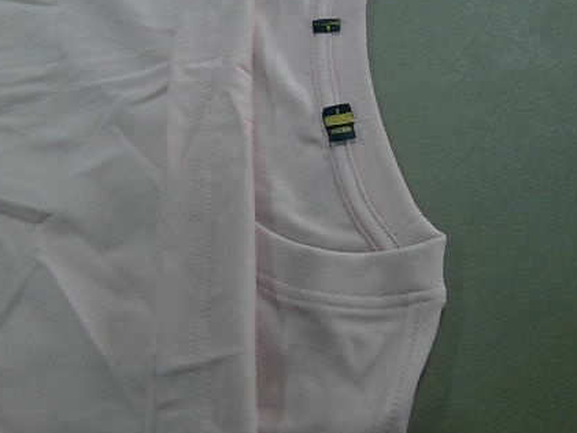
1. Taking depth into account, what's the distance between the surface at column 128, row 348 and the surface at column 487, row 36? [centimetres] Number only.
19.3
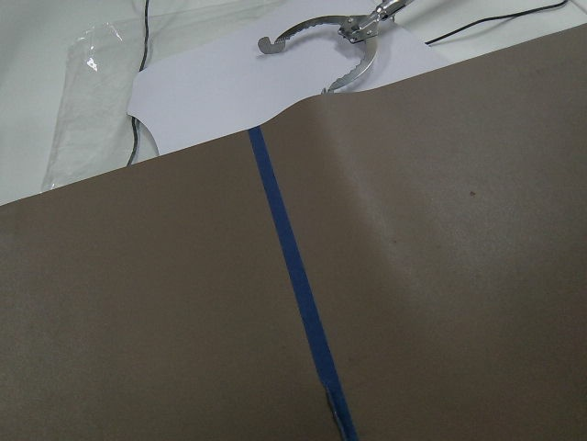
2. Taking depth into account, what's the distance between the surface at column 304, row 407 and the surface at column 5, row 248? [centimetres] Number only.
24.5
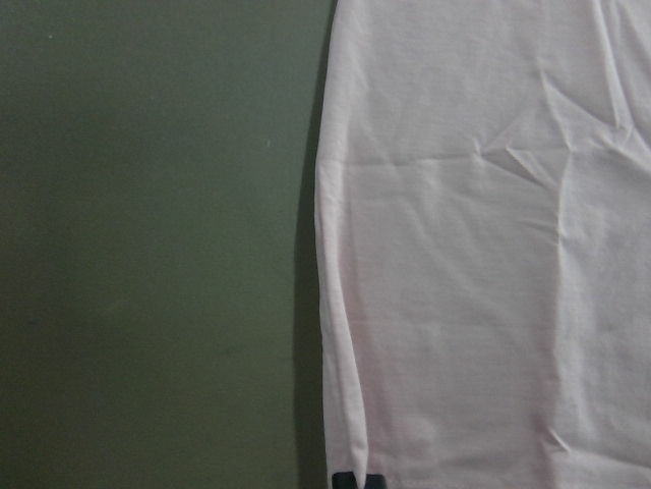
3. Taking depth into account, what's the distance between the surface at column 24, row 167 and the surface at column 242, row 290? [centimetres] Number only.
9.0
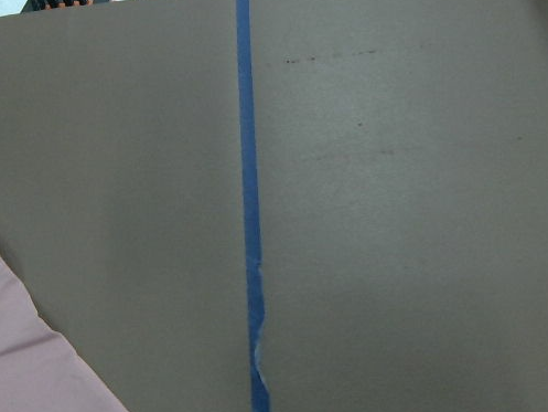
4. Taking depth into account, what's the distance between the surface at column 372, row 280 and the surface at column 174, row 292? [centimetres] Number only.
11.9
